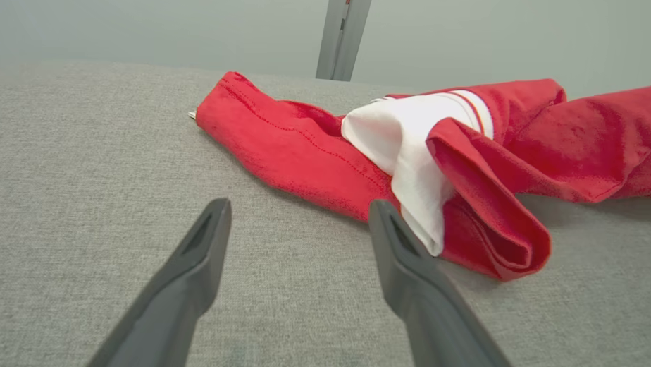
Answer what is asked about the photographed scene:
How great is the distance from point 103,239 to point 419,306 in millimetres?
165

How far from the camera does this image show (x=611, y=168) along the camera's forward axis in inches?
9.20

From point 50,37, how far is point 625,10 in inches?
44.19

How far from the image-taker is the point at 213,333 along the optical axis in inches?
5.81

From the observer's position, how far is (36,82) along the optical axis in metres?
0.280

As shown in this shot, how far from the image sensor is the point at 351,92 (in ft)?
1.214

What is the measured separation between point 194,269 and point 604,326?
227 mm

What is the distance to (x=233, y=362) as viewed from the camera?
0.464ft

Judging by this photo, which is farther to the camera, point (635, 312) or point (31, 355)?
point (635, 312)

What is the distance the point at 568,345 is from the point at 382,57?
0.621 meters

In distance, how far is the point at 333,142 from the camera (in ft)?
0.779

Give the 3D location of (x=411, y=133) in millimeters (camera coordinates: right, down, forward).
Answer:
(46, -27, 190)

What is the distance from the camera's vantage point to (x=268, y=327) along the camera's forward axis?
0.512ft

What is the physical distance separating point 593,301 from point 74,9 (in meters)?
0.746

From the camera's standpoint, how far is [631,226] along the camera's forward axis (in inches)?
10.50

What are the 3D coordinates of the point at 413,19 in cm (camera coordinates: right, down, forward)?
(16.6, -31.2, 66.8)

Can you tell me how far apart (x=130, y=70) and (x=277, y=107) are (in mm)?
187

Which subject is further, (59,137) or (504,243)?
(59,137)

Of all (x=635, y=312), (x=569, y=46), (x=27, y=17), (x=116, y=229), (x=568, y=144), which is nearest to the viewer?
(x=116, y=229)

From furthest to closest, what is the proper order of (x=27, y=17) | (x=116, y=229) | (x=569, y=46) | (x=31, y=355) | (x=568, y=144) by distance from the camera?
(x=569, y=46), (x=27, y=17), (x=568, y=144), (x=116, y=229), (x=31, y=355)

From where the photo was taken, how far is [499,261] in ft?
0.611

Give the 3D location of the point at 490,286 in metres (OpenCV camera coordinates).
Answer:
(0.093, 0.058, 0.200)
